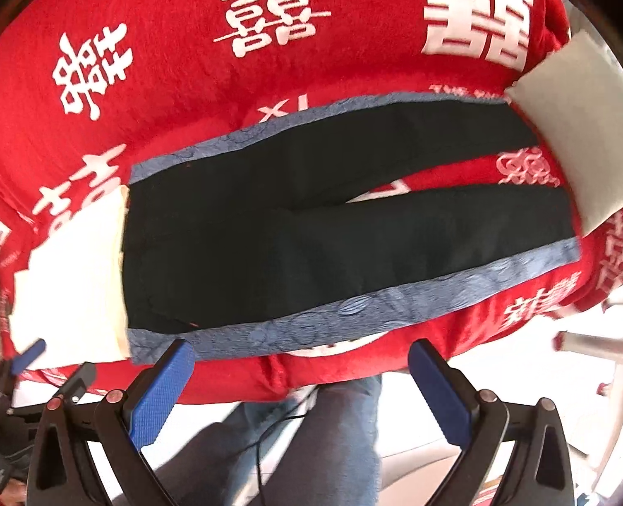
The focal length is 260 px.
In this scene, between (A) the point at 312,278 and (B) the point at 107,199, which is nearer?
(A) the point at 312,278

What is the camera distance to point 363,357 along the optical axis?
0.33 metres

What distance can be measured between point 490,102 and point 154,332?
2.514 feet

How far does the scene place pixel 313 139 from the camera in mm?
372

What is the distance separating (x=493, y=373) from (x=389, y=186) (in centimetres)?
87.5

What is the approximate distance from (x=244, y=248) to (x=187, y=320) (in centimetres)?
13.0

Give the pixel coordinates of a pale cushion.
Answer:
(576, 127)

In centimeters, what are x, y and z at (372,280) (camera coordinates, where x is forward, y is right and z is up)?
(30.5, 7.5, -3.4)

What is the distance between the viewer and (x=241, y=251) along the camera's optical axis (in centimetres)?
32.4

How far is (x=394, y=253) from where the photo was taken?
306mm

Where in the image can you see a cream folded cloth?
(71, 285)

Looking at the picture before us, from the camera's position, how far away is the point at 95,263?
0.35 meters

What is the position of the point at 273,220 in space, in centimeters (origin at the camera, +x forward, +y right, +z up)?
(32.5, -4.9, 4.2)

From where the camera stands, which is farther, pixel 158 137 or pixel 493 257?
pixel 158 137

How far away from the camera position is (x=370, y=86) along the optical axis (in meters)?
0.41

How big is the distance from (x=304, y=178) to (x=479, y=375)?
2.997 feet

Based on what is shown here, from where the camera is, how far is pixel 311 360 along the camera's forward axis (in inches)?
13.23

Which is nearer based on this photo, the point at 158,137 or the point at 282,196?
the point at 282,196

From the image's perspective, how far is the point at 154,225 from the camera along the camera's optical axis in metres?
0.35
